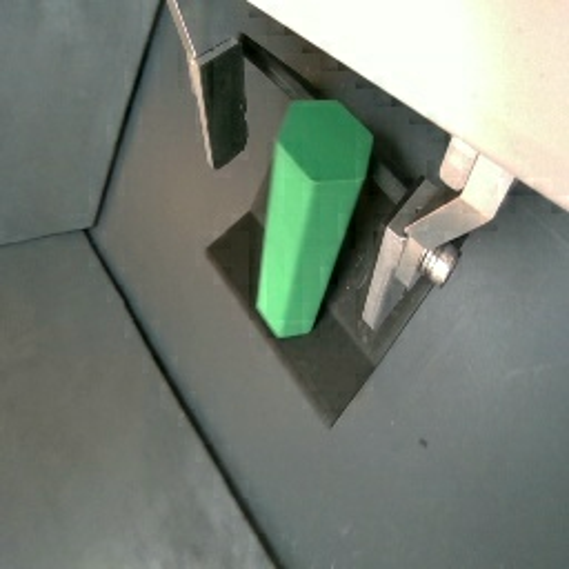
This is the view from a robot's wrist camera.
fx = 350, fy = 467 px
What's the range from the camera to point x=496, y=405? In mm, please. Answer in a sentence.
Point x=496, y=405 is at a depth of 185 mm.
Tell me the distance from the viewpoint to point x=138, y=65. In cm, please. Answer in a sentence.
Relative to the camera, point x=138, y=65 sits at a depth of 30.2 cm.
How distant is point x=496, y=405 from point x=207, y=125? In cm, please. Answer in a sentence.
The distance from point x=207, y=125 to point x=496, y=405 is 18.1 cm.
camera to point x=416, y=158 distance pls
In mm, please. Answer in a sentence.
The distance between the lens and point x=416, y=158 is 196 mm.
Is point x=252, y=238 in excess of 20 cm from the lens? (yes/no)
yes
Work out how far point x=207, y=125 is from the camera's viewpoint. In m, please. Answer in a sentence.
The estimated depth of point x=207, y=125 from the camera is 0.142 m.
